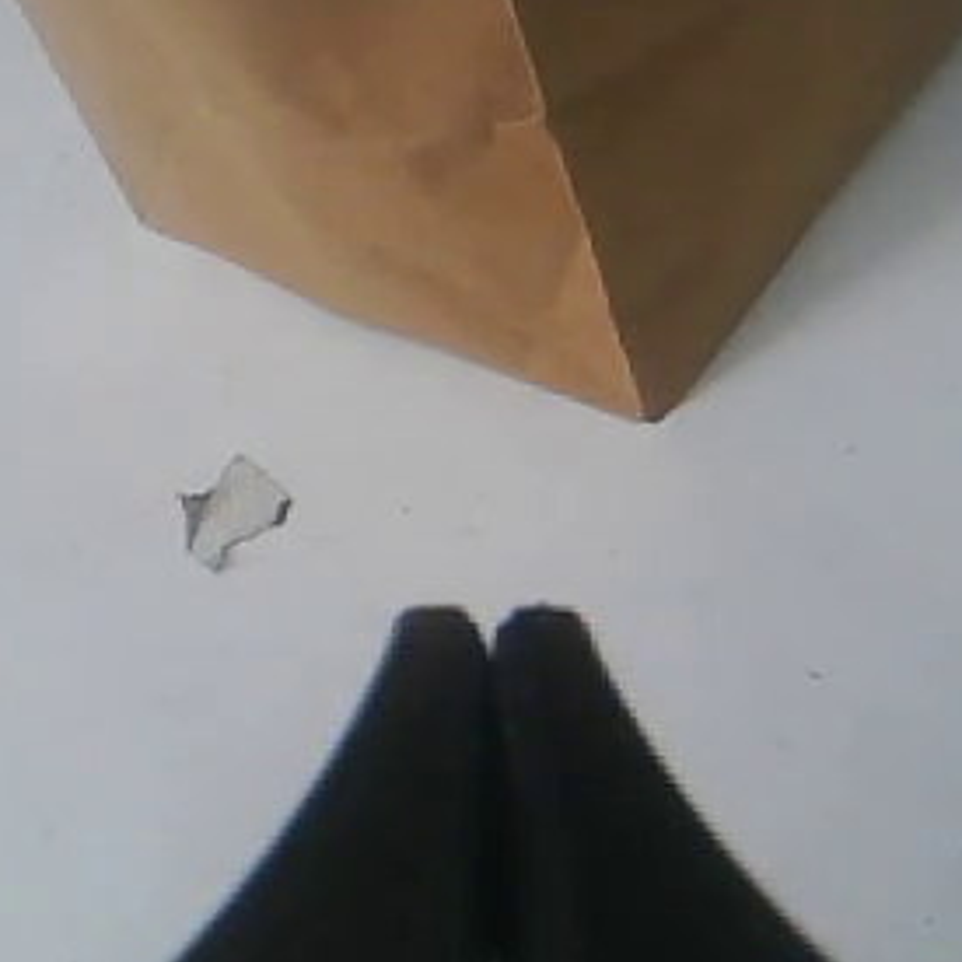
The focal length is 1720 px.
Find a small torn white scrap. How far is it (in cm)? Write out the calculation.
Position in the image: (246, 501)
Edges: (187, 545), (272, 477)
Size in pixels = √((272 − 187)² + (545 − 477)²) = 109 px
Physical size ≈ 2.0 cm
Distance = focal length × physical size / size in pixels = 1720 × 2.0 / 109 = 31.6 cm
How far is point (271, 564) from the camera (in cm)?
31.0
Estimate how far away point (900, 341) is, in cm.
31.0
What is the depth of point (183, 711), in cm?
29.2
